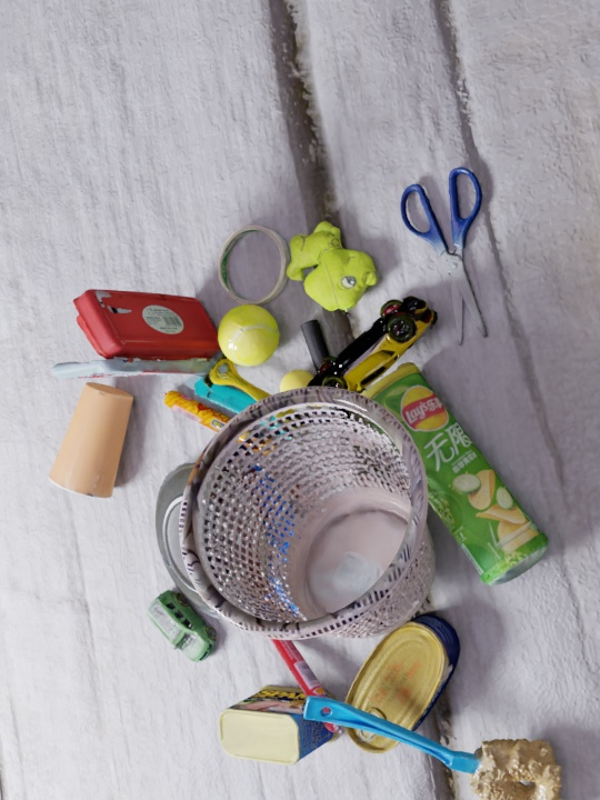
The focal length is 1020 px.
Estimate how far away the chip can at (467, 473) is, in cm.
96.3
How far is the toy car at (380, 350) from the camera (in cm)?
100.2
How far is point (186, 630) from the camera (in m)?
1.141
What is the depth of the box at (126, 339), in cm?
107.7
